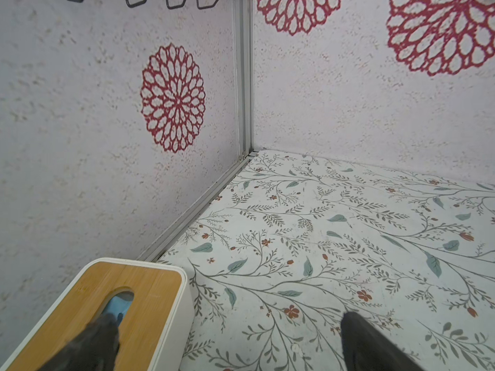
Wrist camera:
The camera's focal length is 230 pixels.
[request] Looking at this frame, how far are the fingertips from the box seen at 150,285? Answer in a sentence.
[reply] The box seen at 150,285 is located 16.9 cm from the end effector's fingertips.
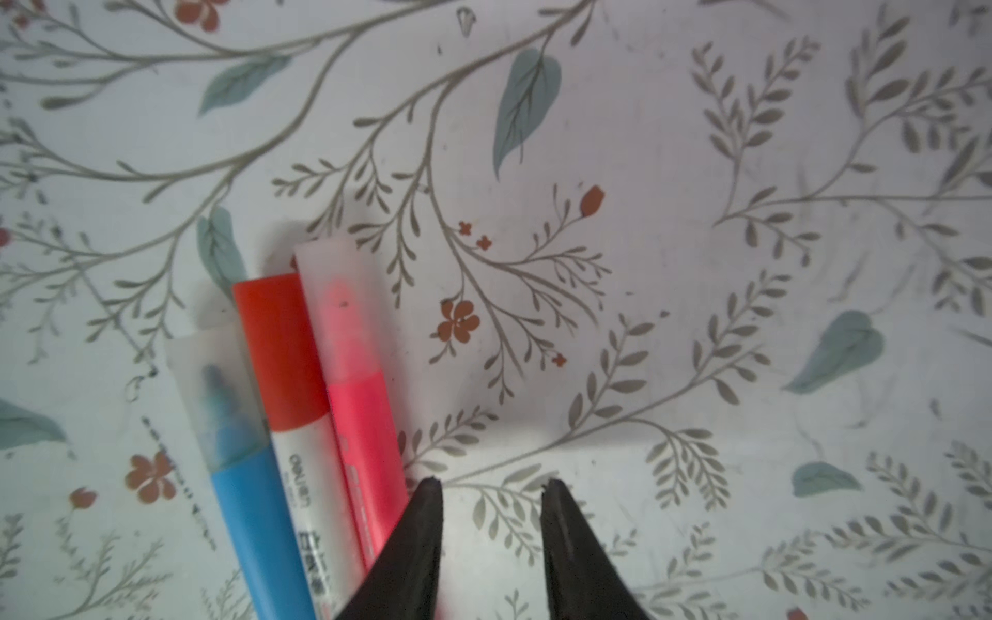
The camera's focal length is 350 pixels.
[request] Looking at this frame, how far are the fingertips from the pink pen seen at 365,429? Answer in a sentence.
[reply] The pink pen seen at 365,429 is located 3.8 cm from the end effector's fingertips.
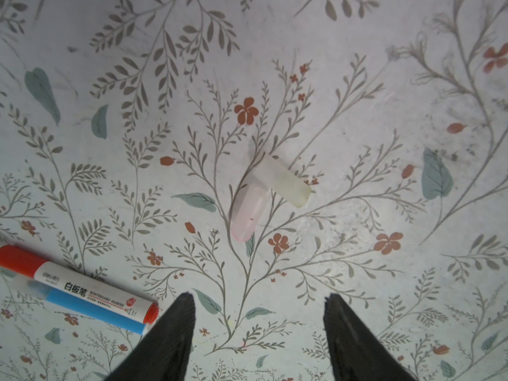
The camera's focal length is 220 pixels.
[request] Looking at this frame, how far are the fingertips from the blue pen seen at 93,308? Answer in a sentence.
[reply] The blue pen seen at 93,308 is located 18.8 cm from the end effector's fingertips.
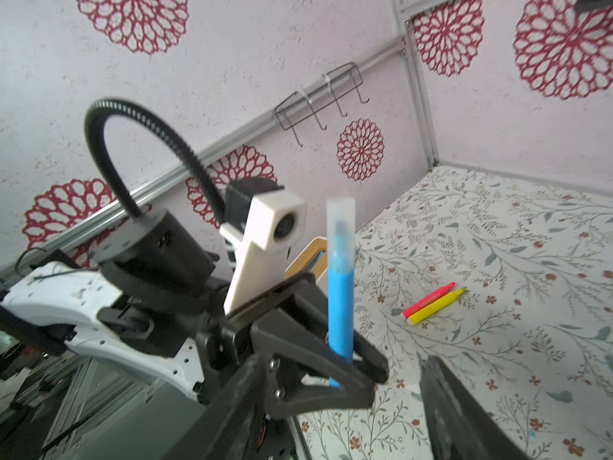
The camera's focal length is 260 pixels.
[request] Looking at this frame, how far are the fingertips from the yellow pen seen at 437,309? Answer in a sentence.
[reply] The yellow pen seen at 437,309 is located 43.2 cm from the end effector's fingertips.
